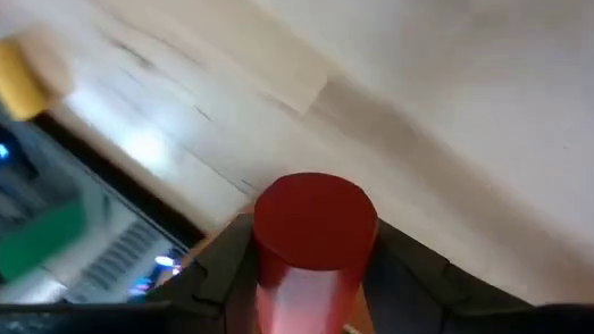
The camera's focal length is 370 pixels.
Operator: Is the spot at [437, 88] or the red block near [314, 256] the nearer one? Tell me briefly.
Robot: The red block near [314, 256], I think.
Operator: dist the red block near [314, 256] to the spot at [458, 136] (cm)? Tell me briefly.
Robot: 11.0 cm
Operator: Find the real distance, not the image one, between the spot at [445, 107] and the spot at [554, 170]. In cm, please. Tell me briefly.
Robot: Straight line: 4.9 cm.
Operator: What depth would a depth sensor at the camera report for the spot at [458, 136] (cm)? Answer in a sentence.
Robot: The camera is 16.1 cm from the spot at [458, 136].
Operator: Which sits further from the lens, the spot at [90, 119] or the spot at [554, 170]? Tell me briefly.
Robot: Looks like the spot at [90, 119].
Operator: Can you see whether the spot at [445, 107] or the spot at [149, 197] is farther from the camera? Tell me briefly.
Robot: The spot at [149, 197], by depth.
